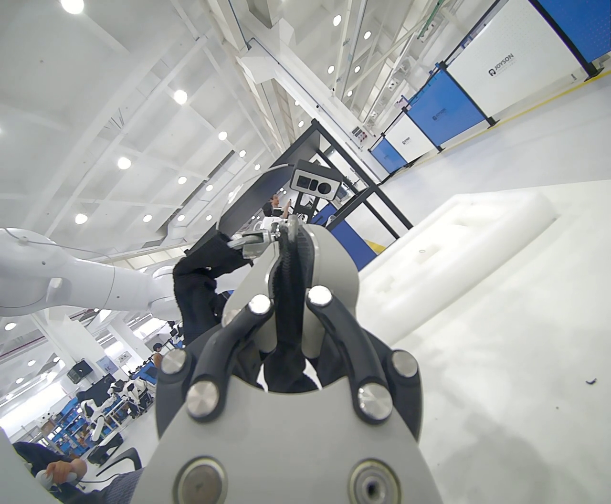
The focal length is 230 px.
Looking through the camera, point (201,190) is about 259.5 in away.
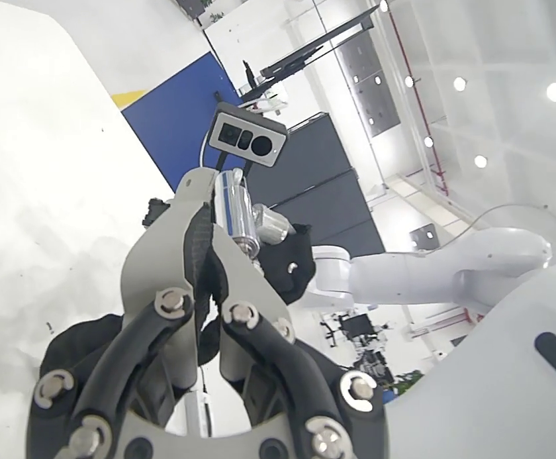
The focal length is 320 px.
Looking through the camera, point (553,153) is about 180.8 in away.
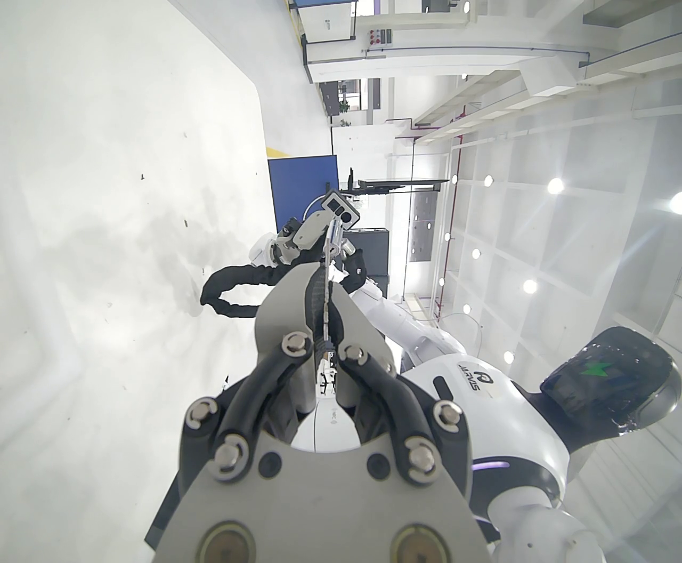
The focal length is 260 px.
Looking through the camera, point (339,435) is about 19.4 in away.
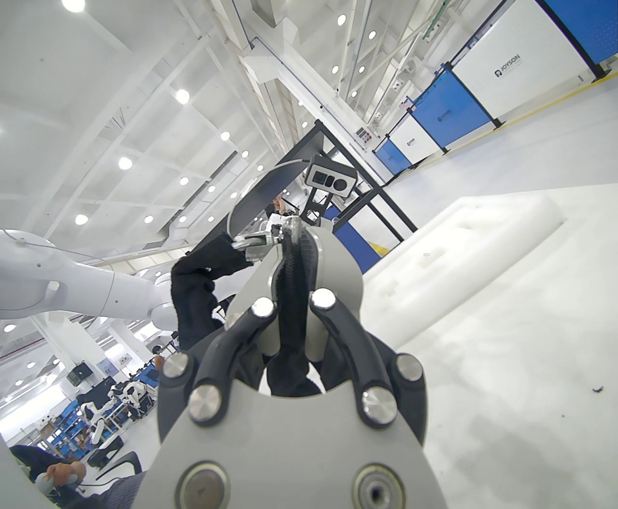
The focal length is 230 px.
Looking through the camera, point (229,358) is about 2.8 in away.
